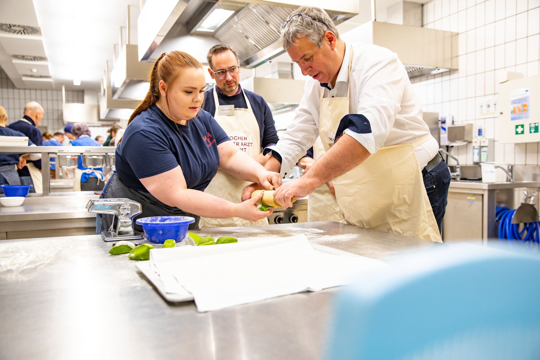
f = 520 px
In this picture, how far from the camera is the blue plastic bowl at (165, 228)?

169.7 cm.

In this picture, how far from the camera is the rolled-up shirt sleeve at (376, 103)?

184.6 cm.

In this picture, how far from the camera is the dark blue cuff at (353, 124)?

184.8 cm.

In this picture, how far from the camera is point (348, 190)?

212.6 cm.

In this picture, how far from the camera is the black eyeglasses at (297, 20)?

196.9 cm.

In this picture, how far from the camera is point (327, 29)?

199.4 cm.

